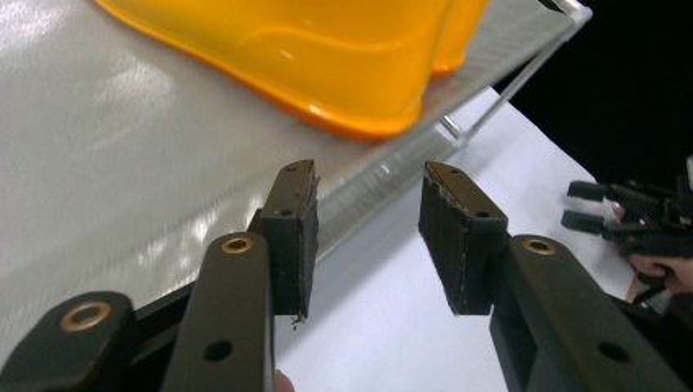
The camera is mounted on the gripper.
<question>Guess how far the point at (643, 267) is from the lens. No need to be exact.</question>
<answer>approximately 42 centimetres</answer>
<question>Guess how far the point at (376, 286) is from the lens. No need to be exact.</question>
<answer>approximately 34 centimetres</answer>
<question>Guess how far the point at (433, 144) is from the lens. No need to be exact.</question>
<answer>approximately 44 centimetres</answer>
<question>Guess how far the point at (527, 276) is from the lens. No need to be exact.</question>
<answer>approximately 7 centimetres</answer>
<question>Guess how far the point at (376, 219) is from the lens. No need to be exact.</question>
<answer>approximately 37 centimetres</answer>
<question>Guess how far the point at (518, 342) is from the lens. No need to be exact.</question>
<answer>approximately 7 centimetres</answer>
